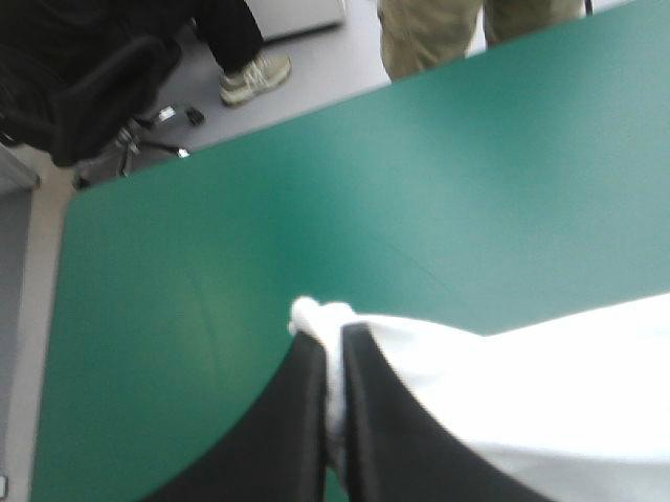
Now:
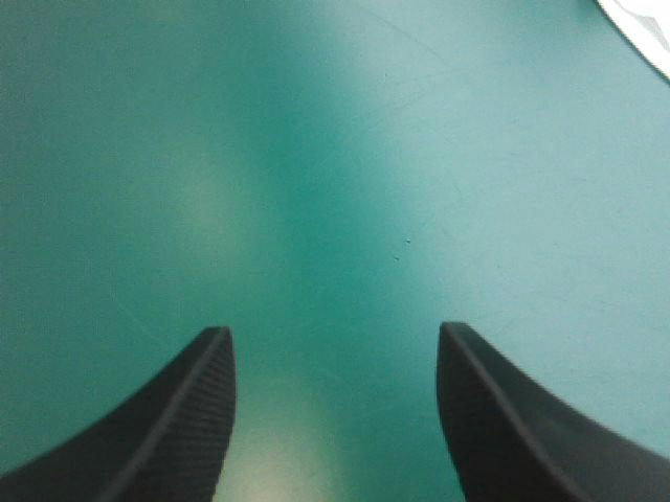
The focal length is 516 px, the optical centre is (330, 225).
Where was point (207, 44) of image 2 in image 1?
[256, 257]
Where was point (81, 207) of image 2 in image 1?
[148, 395]
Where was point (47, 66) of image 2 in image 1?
[123, 265]
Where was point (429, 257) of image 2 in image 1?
hidden
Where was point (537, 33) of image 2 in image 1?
[512, 273]
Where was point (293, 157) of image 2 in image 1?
hidden
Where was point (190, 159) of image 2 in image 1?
[241, 357]
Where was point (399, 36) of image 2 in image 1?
[408, 264]
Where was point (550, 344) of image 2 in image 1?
out of view
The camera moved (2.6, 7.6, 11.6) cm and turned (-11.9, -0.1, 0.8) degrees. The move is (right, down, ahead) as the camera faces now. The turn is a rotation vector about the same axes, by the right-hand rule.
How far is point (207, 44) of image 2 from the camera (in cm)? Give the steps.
Match in image 1: (256, 257)
Lens distortion: small
With the camera's turn undone = (256, 257) rotated by (11.9, 0.1, -0.8) degrees = (256, 150)
Shift in y = 150 - 44 = 106 px
Pixels from centre = 150 - 225 = -75 px
Depth = (focal length * move down - pixels from centre * move ahead) / shift = (516 * 7.6 - (-75) * 11.6) / 106 = (3921.6 - (-870)) / 106 = 4791.6 / 106 = 45.2 cm
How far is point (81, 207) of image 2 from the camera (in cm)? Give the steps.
Match in image 1: (148, 395)
Lens distortion: small
With the camera's turn undone = (148, 395) rotated by (11.9, 0.1, -0.8) degrees = (159, 285)
Shift in x = 159 - 81 = 78 px
Pixels from centre = 159 - 330 = -171 px
Depth = (focal length * move right - pixels from centre * move ahead) / shift = (516 * 2.6 - (-171) * 11.6) / 78 = (1341.6 - (-1983.6)) / 78 = 3325.2 / 78 = 42.6 cm
